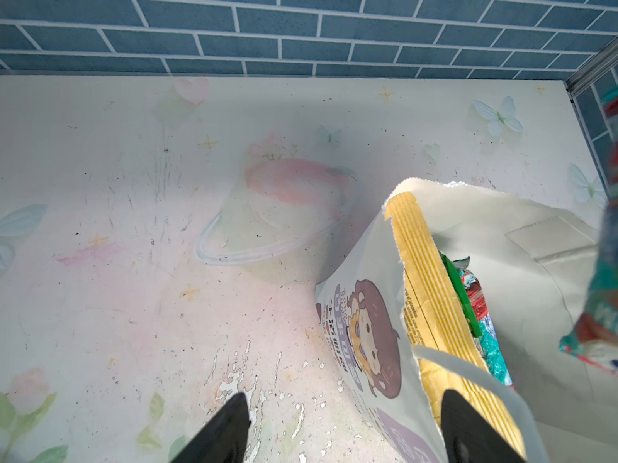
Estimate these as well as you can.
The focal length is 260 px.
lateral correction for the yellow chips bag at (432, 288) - right
